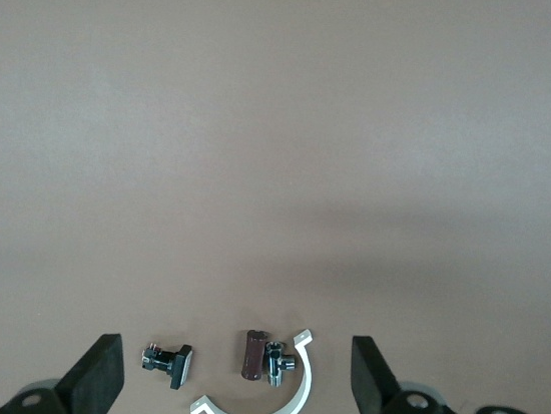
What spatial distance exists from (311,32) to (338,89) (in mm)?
82

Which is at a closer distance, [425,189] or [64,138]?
[64,138]

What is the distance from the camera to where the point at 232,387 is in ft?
1.81

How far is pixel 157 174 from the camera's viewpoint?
0.51 meters

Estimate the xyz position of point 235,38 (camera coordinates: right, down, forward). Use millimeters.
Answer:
(-52, -219, 505)

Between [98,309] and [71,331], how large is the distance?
5.0 cm

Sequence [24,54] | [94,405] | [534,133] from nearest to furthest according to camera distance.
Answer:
[94,405] → [24,54] → [534,133]

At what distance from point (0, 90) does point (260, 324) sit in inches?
18.16

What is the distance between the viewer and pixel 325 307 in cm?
55.2

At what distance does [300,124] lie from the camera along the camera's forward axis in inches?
20.61

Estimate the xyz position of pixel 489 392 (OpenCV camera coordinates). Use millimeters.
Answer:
(324, 281, 592)

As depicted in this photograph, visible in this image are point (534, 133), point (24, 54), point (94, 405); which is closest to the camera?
point (94, 405)

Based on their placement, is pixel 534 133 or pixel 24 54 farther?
pixel 534 133

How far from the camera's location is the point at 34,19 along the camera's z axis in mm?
478

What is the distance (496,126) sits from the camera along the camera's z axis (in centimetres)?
55.0

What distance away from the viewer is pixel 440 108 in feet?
1.77

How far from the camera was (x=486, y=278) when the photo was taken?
572mm

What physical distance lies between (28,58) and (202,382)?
0.49m

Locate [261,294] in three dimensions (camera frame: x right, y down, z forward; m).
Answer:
(-0.019, 0.122, 0.541)

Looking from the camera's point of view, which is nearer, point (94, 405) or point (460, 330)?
point (94, 405)

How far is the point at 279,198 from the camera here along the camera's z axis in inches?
20.87

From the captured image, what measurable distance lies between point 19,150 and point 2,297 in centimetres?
20.0

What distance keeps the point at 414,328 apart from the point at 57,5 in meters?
0.65
